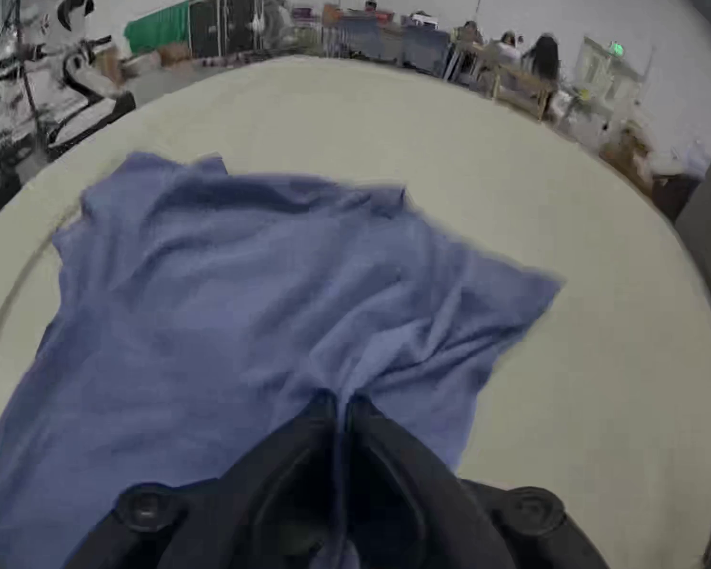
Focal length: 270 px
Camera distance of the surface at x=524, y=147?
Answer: That's 18.9 in.
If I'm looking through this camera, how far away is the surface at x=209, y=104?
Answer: Approximately 15.4 in.
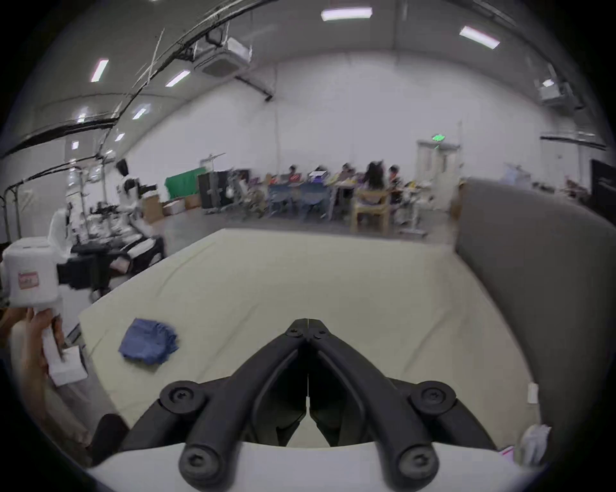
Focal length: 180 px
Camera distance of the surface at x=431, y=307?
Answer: That's 22.8 in.
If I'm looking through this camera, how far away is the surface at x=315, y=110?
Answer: Approximately 195.4 in.
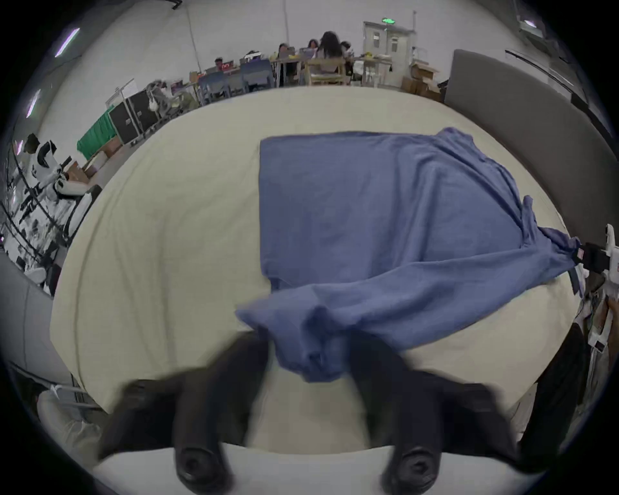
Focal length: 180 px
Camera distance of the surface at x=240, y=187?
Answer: That's 11.1 in.
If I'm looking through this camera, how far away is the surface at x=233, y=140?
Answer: Approximately 15.8 in.
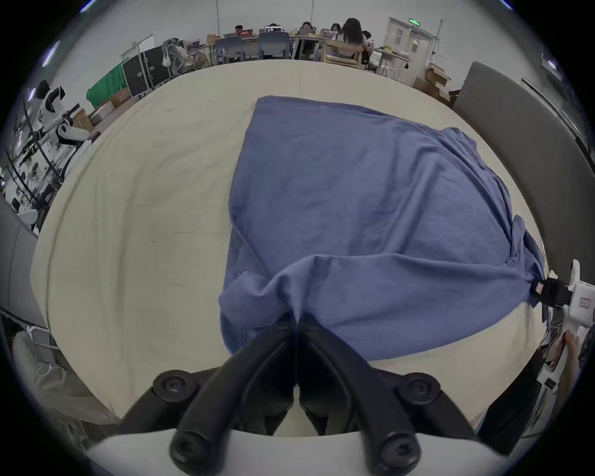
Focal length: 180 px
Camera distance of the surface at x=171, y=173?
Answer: That's 7.7 in.
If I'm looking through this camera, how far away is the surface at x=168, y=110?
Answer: Approximately 12.4 in.
